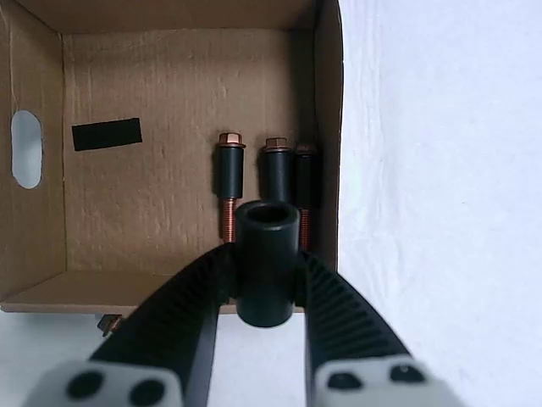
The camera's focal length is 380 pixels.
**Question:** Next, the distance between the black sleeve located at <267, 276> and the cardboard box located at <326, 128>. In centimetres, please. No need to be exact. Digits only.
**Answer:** 13

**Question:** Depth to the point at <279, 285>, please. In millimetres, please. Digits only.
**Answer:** 126

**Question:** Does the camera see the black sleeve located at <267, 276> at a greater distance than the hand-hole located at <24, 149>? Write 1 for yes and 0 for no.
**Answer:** 0

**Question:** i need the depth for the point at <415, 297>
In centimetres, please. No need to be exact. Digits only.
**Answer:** 26

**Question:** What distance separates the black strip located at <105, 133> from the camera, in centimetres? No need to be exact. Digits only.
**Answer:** 26

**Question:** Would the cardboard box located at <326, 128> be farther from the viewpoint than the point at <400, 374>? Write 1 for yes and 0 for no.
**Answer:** 1

